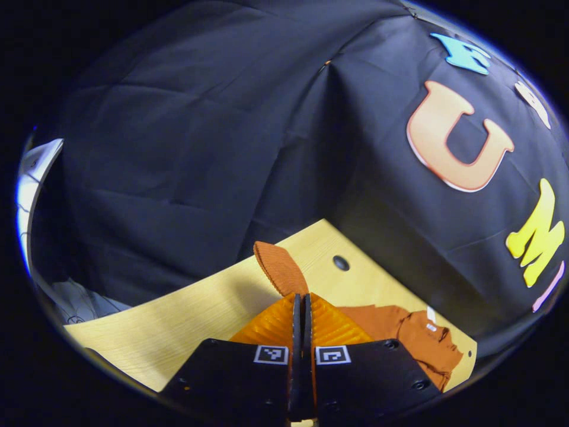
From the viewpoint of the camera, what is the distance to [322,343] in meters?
0.07

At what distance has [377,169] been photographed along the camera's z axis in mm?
429

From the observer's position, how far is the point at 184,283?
646mm

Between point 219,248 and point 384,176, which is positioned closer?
point 384,176

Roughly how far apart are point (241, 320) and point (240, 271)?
0.10m

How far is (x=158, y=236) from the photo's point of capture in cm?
53.0

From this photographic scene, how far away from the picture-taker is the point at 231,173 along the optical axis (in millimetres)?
517

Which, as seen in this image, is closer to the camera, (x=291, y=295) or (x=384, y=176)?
(x=291, y=295)

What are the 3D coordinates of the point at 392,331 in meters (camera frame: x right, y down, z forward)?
(0.235, 0.307, 0.300)

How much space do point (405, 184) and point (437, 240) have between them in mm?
196

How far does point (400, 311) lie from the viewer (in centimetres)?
36.9

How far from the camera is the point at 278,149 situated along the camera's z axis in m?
0.52

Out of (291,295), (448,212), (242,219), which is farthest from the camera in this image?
(242,219)

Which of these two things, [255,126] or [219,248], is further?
[219,248]

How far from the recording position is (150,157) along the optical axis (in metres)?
0.40

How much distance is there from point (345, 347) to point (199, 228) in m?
0.60

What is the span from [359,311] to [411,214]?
11.83 inches

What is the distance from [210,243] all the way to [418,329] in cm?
72.5

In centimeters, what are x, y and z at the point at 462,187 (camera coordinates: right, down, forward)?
(43.4, -8.0, 31.1)

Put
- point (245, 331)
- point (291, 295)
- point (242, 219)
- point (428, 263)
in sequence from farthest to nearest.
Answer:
point (242, 219) > point (428, 263) > point (291, 295) > point (245, 331)

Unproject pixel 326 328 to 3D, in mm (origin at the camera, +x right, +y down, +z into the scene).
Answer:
(21, 71, 84)

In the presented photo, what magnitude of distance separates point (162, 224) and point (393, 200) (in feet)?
2.24

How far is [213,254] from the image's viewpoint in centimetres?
65.0
